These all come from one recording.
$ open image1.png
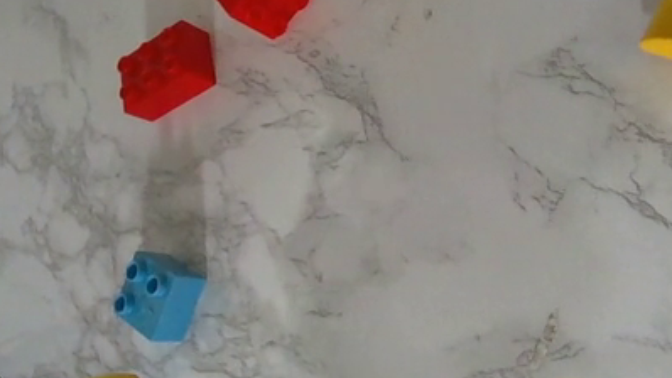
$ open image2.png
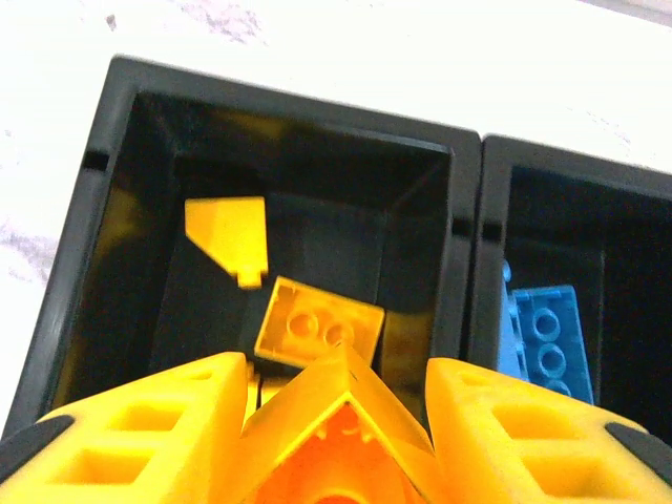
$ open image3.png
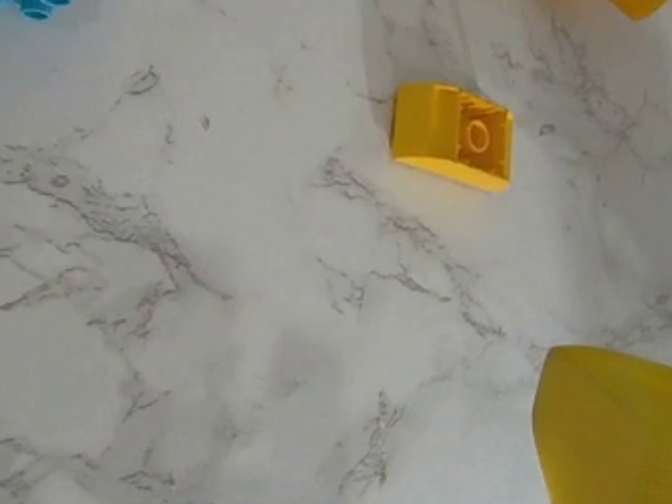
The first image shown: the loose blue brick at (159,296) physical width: 35 millimetres.
